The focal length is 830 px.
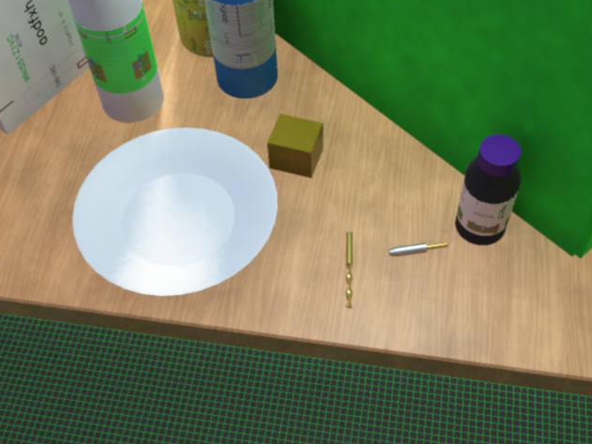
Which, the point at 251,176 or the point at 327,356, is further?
the point at 251,176

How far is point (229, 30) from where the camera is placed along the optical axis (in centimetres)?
72.9

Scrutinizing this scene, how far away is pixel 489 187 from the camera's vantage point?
637mm

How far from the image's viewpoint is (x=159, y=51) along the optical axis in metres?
0.840

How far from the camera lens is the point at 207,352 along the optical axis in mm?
1544

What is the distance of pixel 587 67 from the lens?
21.79 inches

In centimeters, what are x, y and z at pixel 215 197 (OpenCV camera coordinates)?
(-7.1, -2.1, 72.9)

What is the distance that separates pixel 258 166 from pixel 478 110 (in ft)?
0.629

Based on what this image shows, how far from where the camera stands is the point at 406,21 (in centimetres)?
67.2

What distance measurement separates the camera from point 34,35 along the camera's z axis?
0.747 metres

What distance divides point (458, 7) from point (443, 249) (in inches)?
7.75

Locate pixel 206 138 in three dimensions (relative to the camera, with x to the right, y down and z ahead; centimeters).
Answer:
(-8.0, -7.5, 74.7)

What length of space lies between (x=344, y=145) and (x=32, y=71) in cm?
29.7

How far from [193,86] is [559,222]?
1.196 ft

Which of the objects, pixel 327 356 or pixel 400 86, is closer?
pixel 327 356

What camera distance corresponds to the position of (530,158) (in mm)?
654
